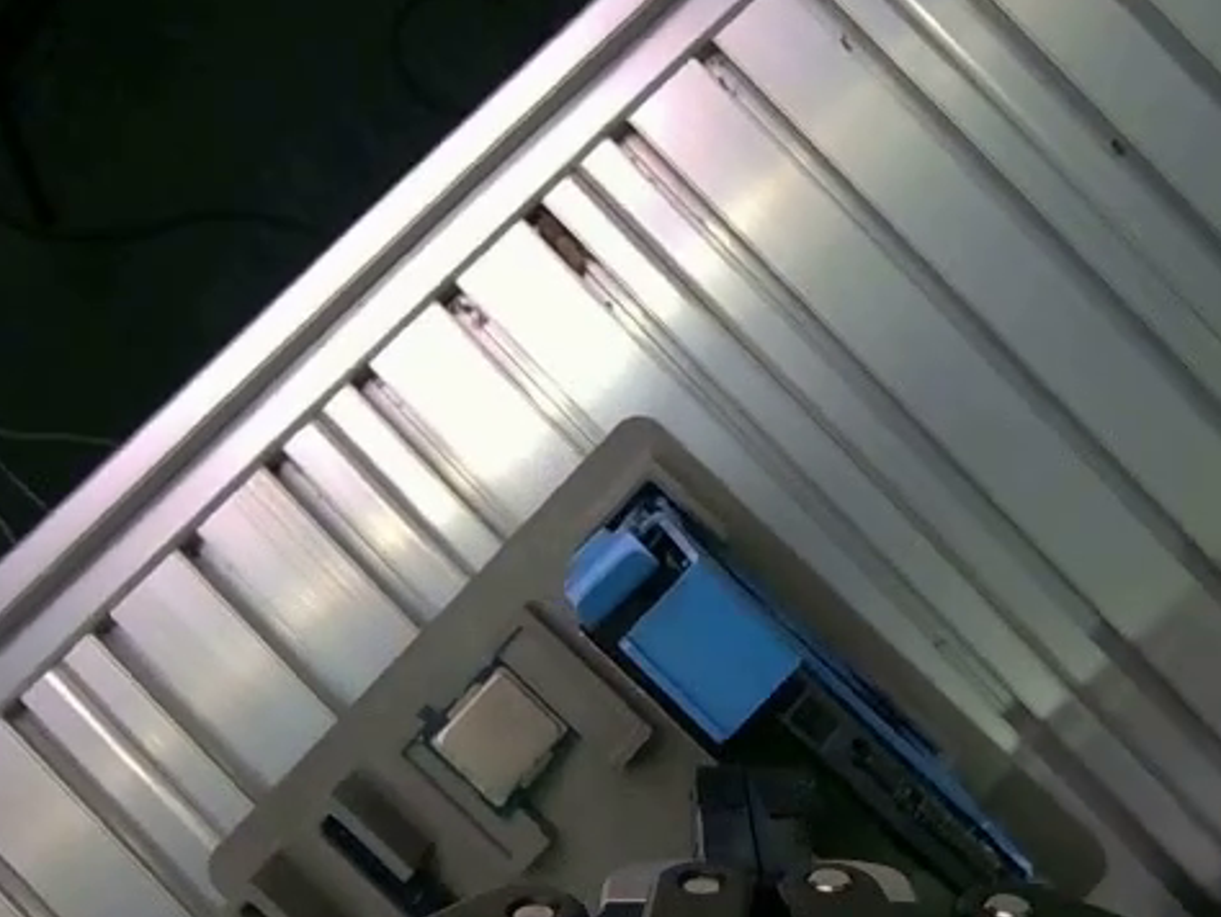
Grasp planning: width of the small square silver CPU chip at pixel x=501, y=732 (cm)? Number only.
3.2
